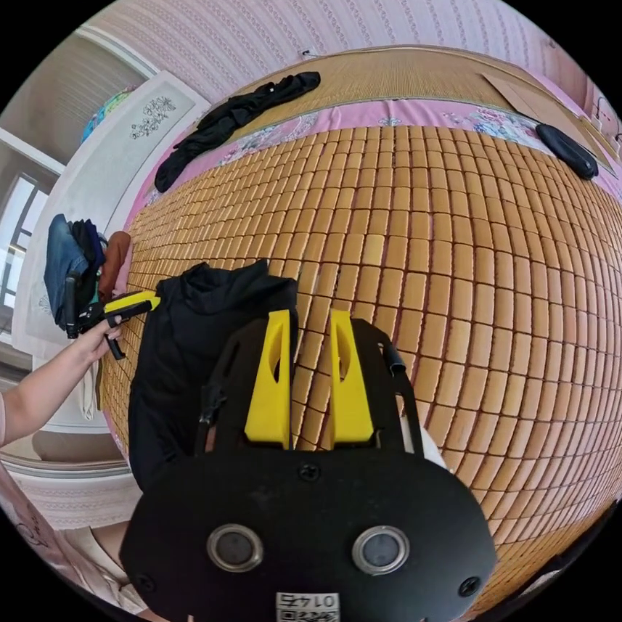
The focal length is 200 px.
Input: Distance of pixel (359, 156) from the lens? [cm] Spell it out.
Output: twenty-four centimetres
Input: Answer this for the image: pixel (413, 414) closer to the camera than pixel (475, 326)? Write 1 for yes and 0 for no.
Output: 1
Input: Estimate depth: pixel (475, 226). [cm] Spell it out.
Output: sixteen centimetres
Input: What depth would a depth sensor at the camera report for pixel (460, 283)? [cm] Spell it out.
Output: sixteen centimetres
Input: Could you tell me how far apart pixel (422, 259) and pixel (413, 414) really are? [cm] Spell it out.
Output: sixteen centimetres
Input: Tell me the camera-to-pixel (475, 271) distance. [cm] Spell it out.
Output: sixteen centimetres
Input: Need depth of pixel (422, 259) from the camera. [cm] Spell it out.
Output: eighteen centimetres
